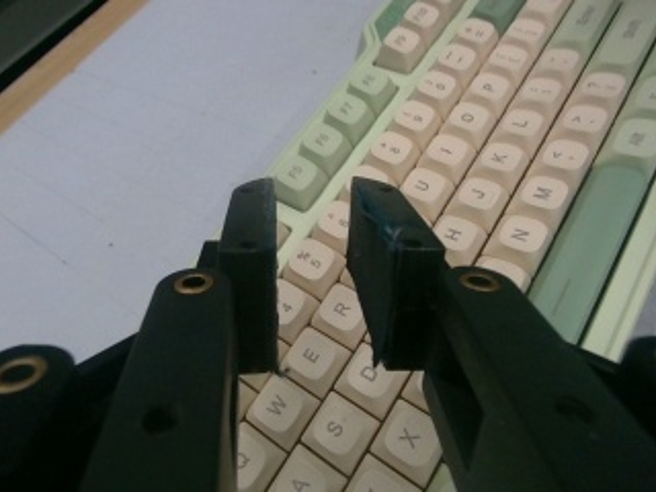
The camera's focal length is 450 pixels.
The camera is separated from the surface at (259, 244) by 82 millimeters.
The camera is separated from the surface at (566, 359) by 64 millimeters.
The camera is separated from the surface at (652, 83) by 178 millimeters.
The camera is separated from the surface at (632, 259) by 151 millimeters.
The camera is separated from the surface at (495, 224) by 165 millimeters.
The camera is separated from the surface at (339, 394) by 140 millimeters.
